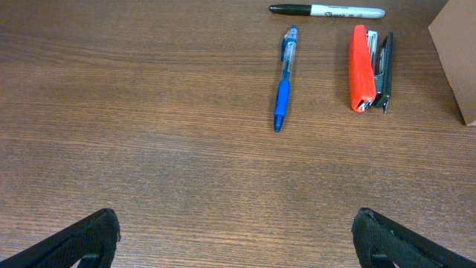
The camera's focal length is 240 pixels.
<question>Is the left half of the image free of the orange stapler?</question>
<answer>yes</answer>
<question>Moving the orange stapler away from the photo's centre by pulling: which side is the puller on, left or right?</question>
<answer>right</answer>
